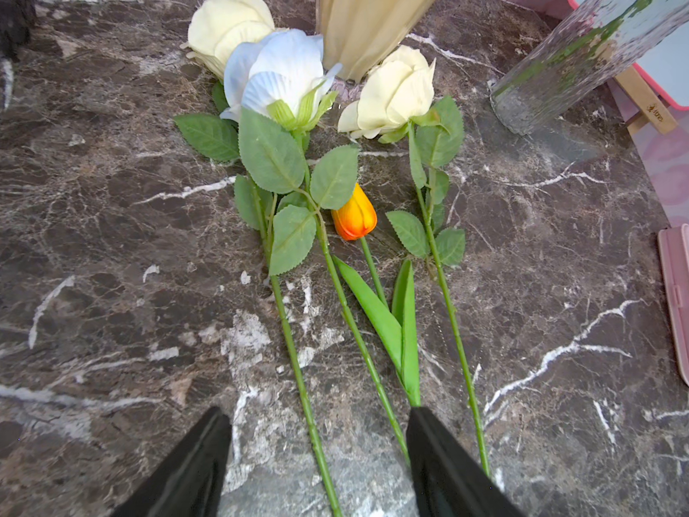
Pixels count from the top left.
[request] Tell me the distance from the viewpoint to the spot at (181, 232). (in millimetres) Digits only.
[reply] 198
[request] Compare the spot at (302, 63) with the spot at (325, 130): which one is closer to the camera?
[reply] spot at (302, 63)
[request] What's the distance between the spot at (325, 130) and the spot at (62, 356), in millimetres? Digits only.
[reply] 251
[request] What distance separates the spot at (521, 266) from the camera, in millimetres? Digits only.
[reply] 329
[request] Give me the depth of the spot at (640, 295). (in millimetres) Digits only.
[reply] 401
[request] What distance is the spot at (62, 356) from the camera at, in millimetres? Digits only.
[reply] 153
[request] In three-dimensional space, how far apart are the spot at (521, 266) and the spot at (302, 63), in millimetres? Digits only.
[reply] 287
